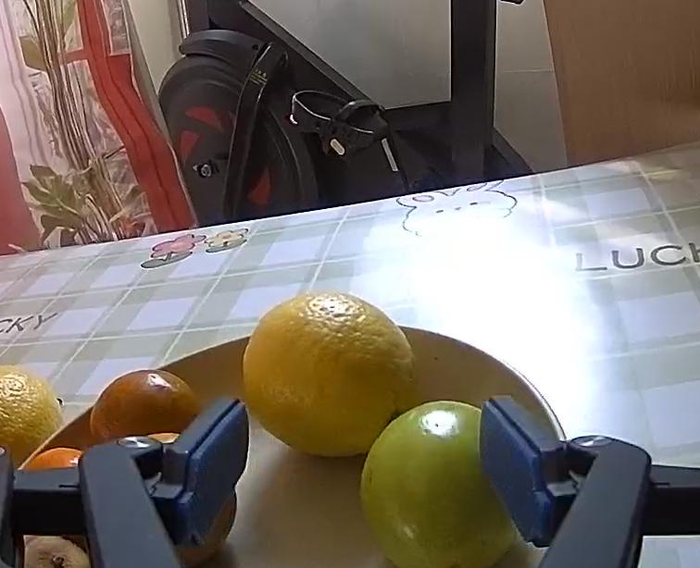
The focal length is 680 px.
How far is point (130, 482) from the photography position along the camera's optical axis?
0.271ft

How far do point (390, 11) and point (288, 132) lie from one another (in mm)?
353

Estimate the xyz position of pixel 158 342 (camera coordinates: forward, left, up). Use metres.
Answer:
(0.355, 0.101, -0.032)

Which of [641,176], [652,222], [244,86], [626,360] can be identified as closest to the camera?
[626,360]

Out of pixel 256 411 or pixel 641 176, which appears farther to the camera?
pixel 641 176

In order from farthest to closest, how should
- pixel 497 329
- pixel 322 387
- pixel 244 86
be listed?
pixel 244 86, pixel 497 329, pixel 322 387

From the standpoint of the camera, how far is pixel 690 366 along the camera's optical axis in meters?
0.231

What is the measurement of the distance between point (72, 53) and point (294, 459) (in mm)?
1037

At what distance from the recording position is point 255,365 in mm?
225

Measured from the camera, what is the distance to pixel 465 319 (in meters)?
0.303

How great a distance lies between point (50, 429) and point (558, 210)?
286 millimetres

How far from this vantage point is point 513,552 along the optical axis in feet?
0.523

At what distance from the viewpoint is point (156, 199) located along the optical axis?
1.250m

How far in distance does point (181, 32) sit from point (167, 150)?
0.437 metres

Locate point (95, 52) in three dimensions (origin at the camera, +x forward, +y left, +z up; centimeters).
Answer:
(111.5, 45.1, 40.4)

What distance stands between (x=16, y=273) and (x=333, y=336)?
40.1 centimetres

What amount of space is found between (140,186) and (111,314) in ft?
2.850

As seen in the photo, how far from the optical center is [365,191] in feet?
3.940

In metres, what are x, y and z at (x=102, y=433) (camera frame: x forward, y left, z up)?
(0.231, 0.088, -0.054)

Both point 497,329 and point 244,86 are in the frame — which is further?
point 244,86

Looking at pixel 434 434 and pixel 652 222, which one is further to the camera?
pixel 652 222

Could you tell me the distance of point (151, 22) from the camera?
4.569 feet

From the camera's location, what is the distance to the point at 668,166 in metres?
0.392
